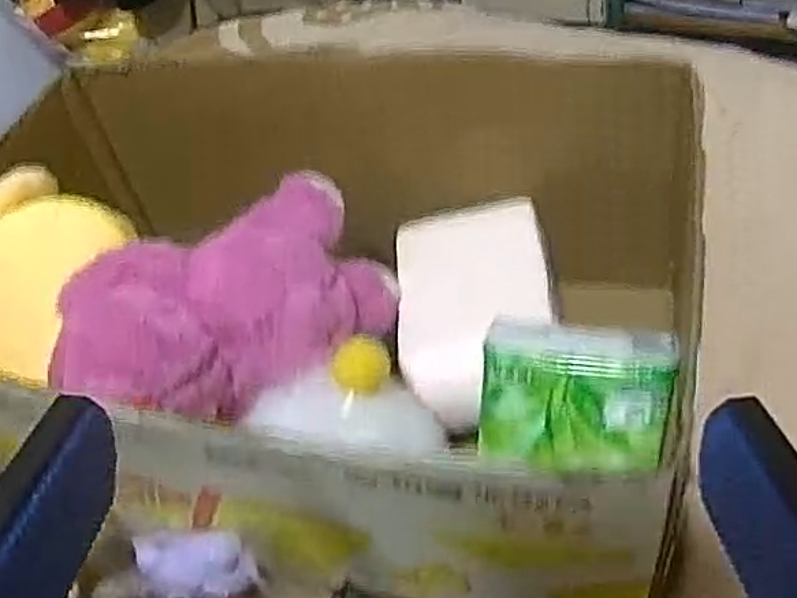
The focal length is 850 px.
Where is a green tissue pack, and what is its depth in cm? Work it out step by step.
Location: (577, 394)
Opposite edges: (481, 391), (676, 405)
Size in the image = √((676 - 481)² + (405 - 391)²) = 196 px
True size ≈ 5.3 cm
Distance = focal length × true size / size in the image = 850 × 5.3 / 196 = 23.0 cm
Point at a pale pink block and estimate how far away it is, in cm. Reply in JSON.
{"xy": [468, 285], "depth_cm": 27.4}
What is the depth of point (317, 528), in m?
0.21
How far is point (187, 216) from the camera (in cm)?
36.7
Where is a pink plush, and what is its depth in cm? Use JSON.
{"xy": [223, 308], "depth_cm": 24.0}
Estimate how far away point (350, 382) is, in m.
0.23
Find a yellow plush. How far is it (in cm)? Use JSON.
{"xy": [29, 268], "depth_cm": 26.1}
